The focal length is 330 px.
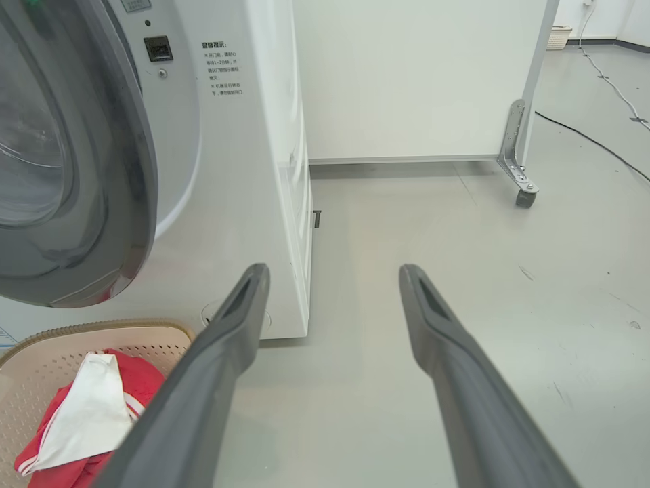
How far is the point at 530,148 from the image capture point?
1140mm

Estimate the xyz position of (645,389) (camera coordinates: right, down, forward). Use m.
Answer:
(0.477, 0.216, 0.479)

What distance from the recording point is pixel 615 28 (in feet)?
7.993

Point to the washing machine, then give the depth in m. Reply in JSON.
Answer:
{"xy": [240, 202], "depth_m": 0.374}

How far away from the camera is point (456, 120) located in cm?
88.8

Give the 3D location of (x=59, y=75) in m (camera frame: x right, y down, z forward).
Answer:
(-0.170, -0.108, 0.204)

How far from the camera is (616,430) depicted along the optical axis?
0.440 meters

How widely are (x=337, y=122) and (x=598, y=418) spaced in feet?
2.654

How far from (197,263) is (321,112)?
0.613 metres

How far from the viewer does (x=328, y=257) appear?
2.454 feet

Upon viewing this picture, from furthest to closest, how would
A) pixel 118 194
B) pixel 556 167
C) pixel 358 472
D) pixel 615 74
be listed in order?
pixel 615 74 → pixel 556 167 → pixel 358 472 → pixel 118 194

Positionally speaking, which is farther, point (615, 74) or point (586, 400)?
point (615, 74)

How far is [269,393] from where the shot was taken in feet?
1.647

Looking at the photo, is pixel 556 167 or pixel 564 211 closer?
pixel 564 211

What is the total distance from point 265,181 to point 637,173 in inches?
46.94

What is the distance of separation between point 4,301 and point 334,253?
0.579 m

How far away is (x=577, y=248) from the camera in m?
0.733

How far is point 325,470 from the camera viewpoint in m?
0.420
